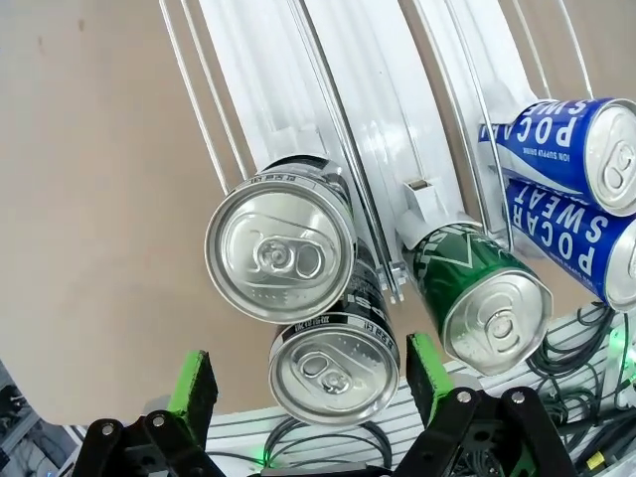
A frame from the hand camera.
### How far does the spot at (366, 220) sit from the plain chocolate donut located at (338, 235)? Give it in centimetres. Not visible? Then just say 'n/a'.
n/a

### Which of the spot at (521, 254) and the green metal can is at the greater distance from the camera? Not visible? Then just say 'n/a'.
The spot at (521, 254)

### How far off is the spot at (474, 76) from whoever took this picture? Give it in centimetres.
22.4 centimetres

